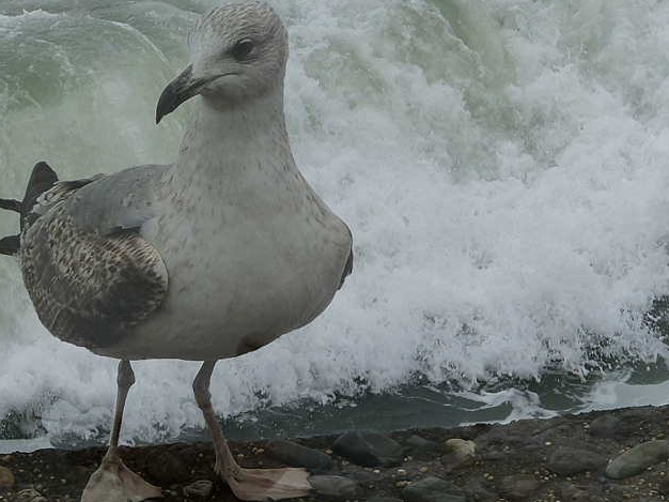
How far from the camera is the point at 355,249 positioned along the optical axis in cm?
666

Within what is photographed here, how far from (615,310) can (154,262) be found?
3.60 m

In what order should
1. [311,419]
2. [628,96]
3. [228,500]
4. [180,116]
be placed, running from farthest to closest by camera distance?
[628,96]
[180,116]
[311,419]
[228,500]

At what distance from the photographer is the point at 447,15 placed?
28.1ft

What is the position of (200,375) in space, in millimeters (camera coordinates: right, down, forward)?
(-531, 489, 4434)

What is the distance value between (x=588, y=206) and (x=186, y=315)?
426 cm

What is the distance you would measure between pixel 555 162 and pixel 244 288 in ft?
15.2

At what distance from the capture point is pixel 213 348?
3794 millimetres

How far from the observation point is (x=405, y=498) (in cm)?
461

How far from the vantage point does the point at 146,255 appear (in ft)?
12.0

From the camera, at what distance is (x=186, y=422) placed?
219 inches

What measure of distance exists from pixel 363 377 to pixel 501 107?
2935 mm

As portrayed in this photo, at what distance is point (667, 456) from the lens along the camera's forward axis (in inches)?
193

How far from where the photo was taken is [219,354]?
3883mm

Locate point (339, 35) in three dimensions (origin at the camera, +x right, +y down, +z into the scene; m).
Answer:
(0.04, -1.53, 7.93)

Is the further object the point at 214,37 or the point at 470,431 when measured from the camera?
the point at 470,431

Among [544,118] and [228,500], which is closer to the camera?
[228,500]

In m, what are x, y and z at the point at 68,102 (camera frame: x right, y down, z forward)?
(-1.67, -0.93, 6.91)

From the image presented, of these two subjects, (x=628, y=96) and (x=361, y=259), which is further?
(x=628, y=96)

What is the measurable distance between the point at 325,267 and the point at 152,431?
209 cm

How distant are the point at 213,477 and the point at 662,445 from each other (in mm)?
1931

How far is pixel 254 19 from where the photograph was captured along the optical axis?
3.32m

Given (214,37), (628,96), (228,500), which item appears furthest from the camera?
(628,96)
